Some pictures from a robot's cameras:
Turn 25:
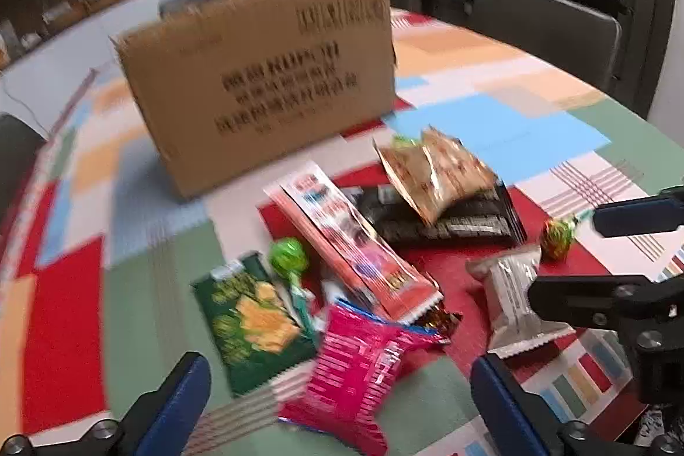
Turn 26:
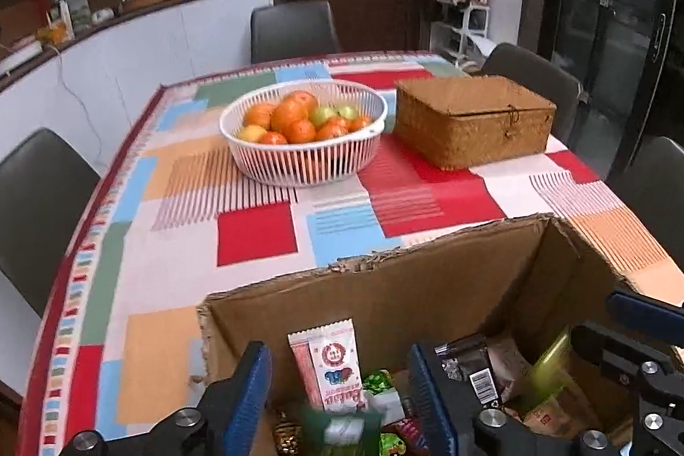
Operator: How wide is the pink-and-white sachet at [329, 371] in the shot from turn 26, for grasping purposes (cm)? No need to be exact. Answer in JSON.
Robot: {"value_cm": 4}
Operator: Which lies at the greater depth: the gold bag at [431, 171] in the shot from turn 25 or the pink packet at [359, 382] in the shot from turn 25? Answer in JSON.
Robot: {"value": "gold bag"}
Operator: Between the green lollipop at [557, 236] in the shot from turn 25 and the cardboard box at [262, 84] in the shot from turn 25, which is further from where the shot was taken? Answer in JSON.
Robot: {"value": "cardboard box"}
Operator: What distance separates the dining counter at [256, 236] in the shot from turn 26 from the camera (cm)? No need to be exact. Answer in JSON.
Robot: {"value_cm": 42}
